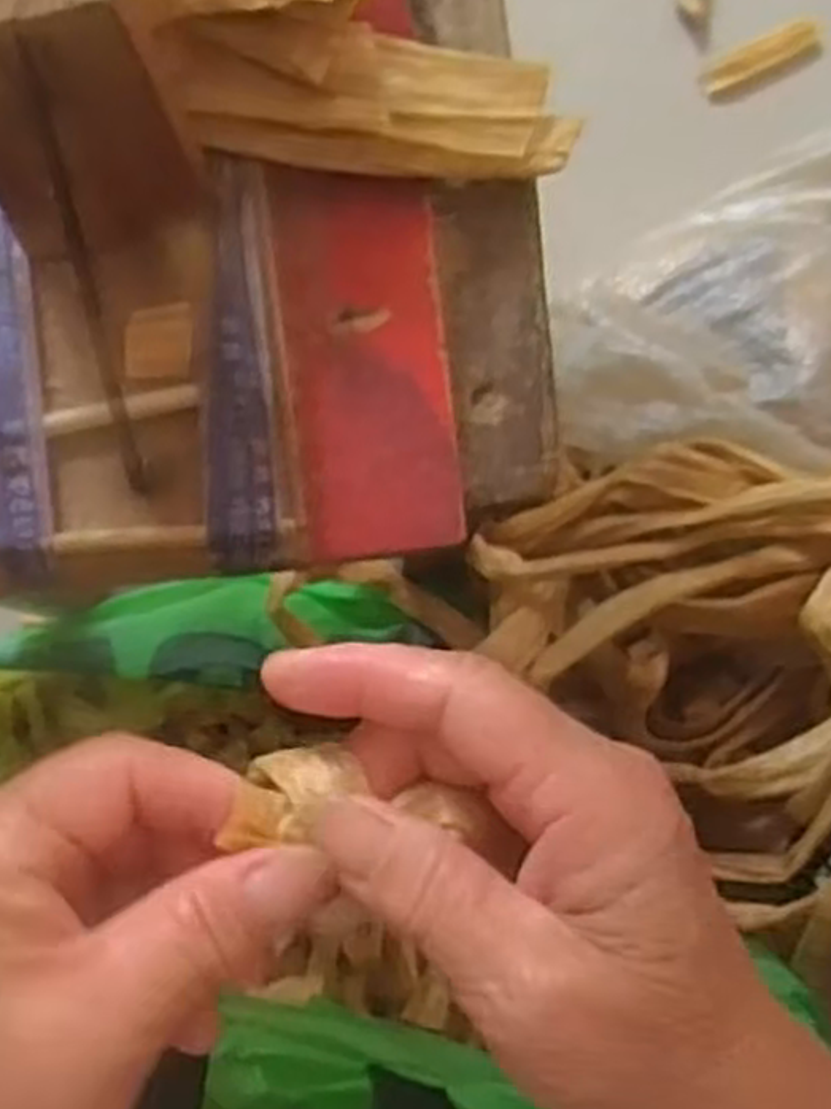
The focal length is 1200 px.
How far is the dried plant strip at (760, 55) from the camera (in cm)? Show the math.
Opposite edges: (701, 88), (820, 33)
Physical size ~ 8.4 cm
Apparent size = sqrt((820 - 701)**2 + (88 - 33)**2) = 131 px
Depth = focal length * physical size / apparent size = 1200 * 8.4 / 131 = 76.9 cm
